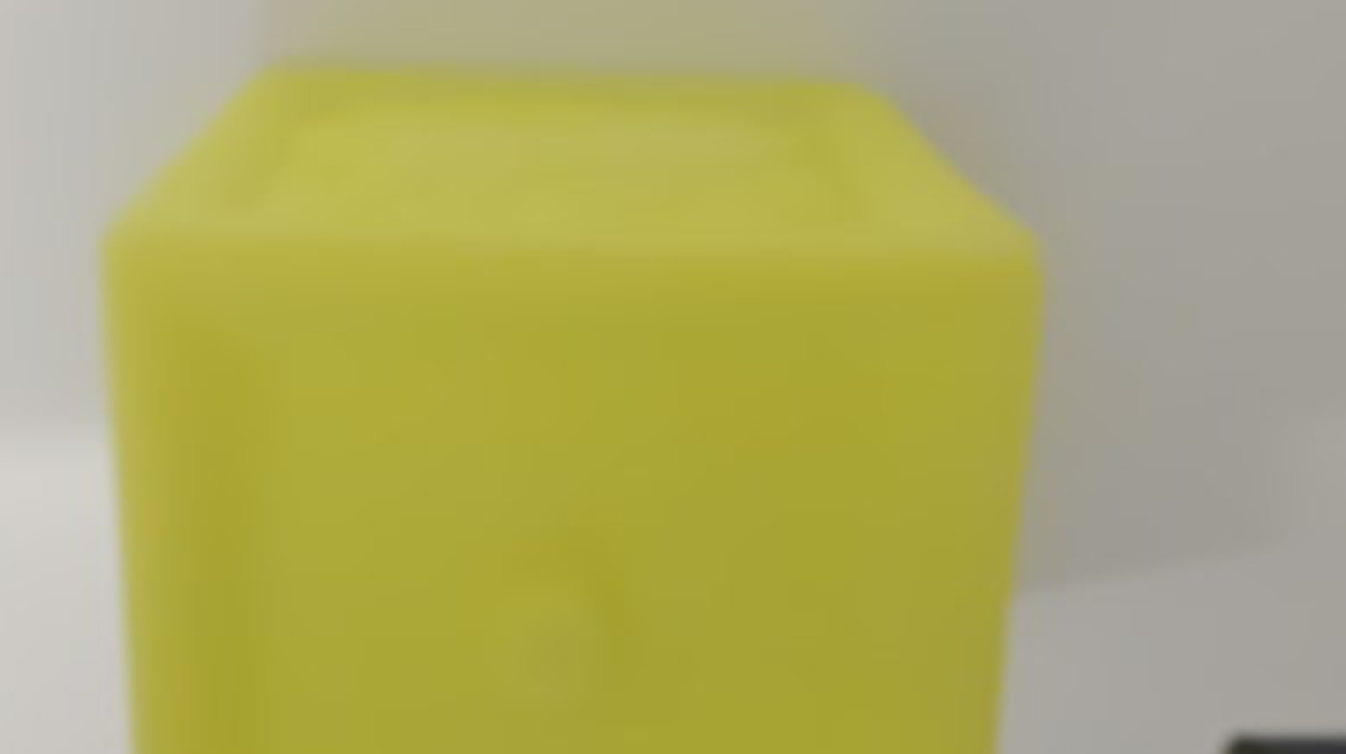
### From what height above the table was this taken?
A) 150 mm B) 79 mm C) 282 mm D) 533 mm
A)

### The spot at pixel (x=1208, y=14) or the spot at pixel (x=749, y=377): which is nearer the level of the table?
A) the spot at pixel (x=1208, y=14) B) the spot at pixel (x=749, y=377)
A)

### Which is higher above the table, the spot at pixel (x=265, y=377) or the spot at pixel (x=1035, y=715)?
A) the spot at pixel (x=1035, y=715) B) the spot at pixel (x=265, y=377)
B)

